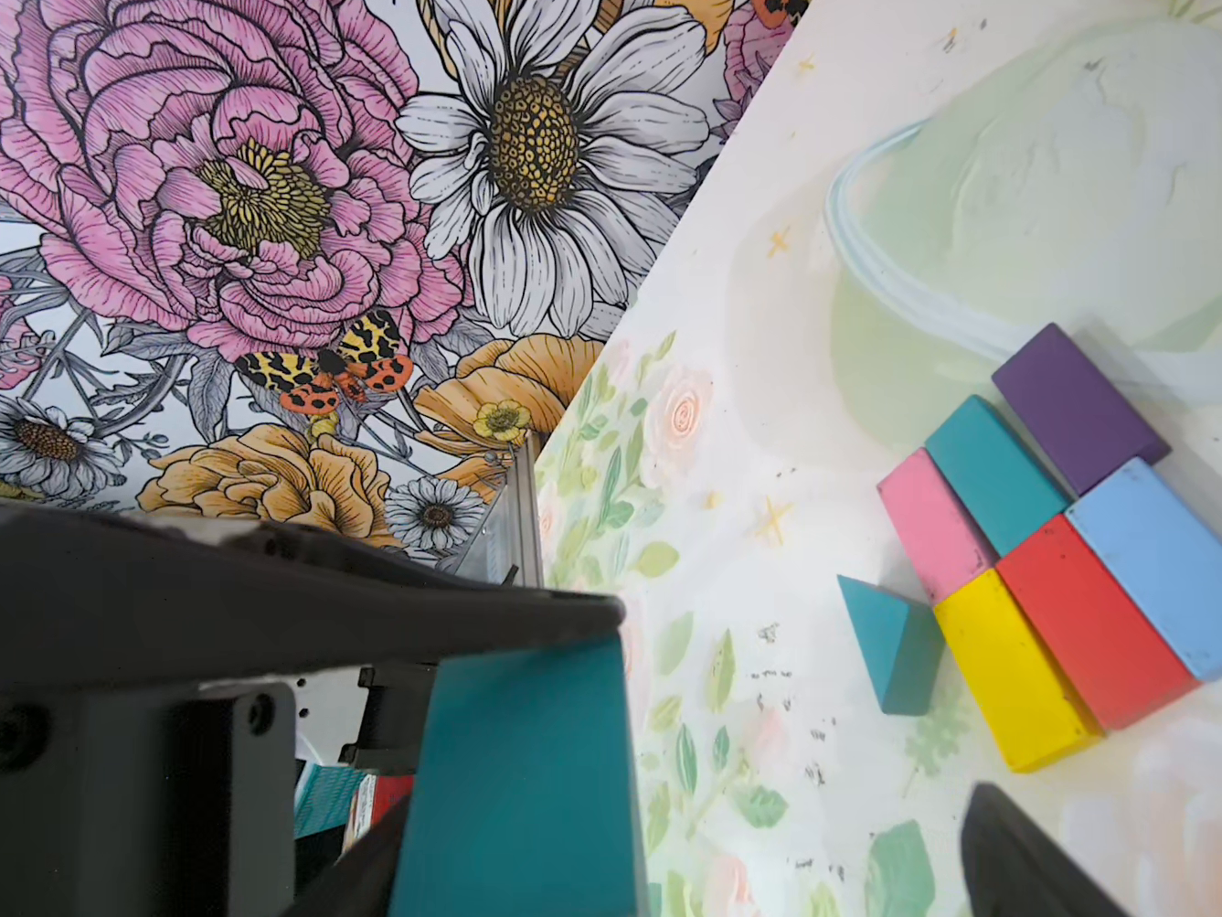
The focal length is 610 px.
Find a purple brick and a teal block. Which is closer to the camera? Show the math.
Purple brick: at (1092, 433), depth ≈ 21.6 cm
Teal block: at (471, 910), depth ≈ 7.5 cm
Compare the depths: 7.5 < 21.6
Answer: teal block
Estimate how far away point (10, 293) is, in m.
0.517
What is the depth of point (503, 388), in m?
0.682
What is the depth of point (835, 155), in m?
0.396
